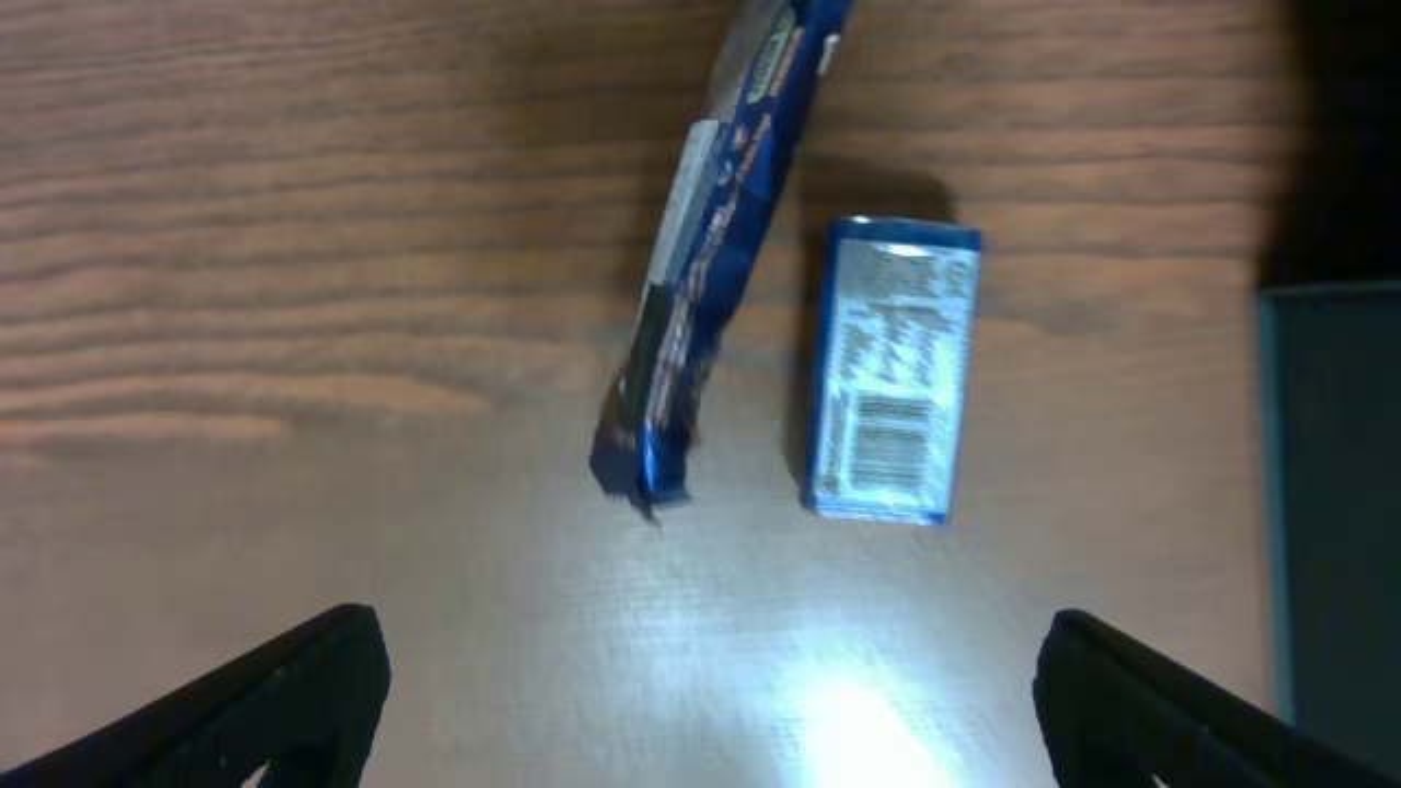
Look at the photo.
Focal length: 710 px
distance camera the bar at (719,241) -> roughly 17.5 cm
I'd like to know the width of the packet at (896,377). -> roughly 3.8 cm
distance from camera to the packet at (896,377)? -> roughly 18.1 cm
Report the longest visible dimension of the packet at (896,377). -> roughly 7.7 cm
